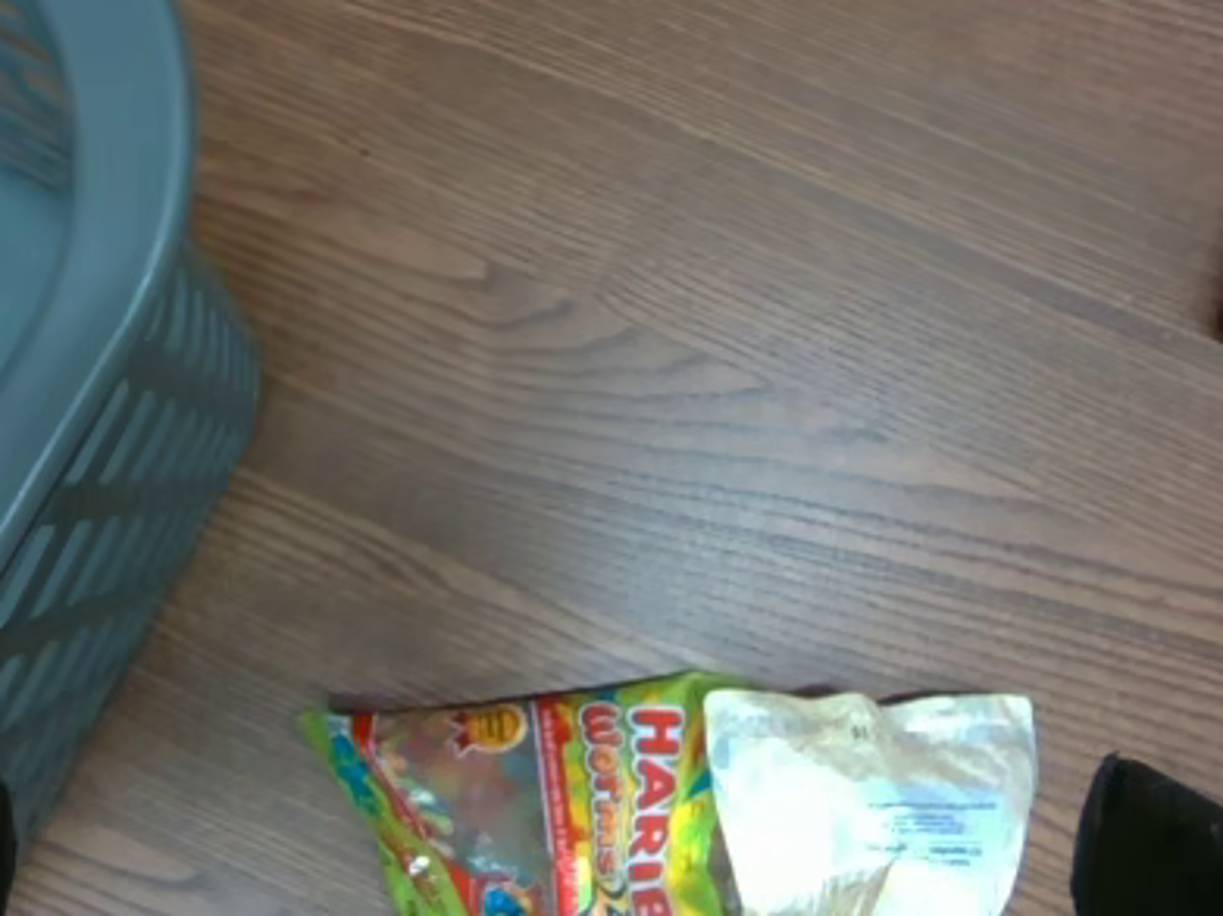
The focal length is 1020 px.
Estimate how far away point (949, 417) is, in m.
0.441
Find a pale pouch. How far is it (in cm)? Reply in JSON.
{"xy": [874, 795], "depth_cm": 38.2}
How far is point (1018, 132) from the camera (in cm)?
45.0
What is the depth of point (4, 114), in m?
0.364
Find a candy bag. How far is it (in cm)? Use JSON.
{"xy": [533, 798], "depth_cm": 39.2}
